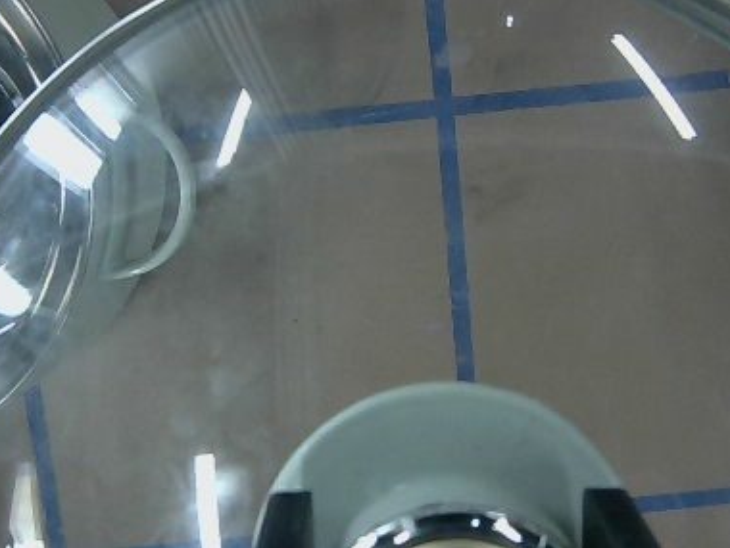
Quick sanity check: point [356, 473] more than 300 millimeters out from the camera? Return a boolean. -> False
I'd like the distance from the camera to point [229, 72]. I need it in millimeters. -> Roughly 236 millimeters
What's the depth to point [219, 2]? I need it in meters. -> Roughly 0.212 meters
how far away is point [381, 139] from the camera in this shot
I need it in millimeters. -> Roughly 471 millimeters
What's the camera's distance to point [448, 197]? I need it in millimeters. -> Roughly 476 millimeters
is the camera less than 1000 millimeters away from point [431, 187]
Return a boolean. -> True
